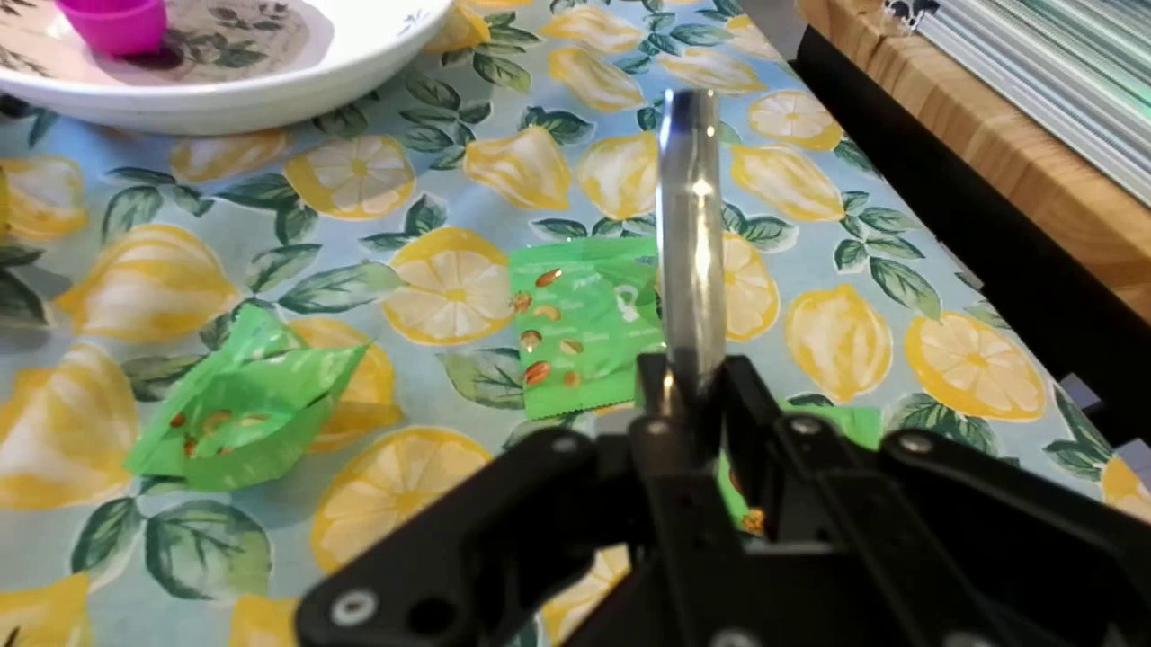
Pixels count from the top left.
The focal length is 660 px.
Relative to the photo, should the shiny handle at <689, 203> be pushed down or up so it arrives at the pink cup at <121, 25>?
up
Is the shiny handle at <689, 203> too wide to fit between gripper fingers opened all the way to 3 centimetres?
no
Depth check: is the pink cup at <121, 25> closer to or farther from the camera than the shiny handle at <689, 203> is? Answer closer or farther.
farther
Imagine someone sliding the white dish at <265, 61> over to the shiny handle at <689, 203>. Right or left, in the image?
right
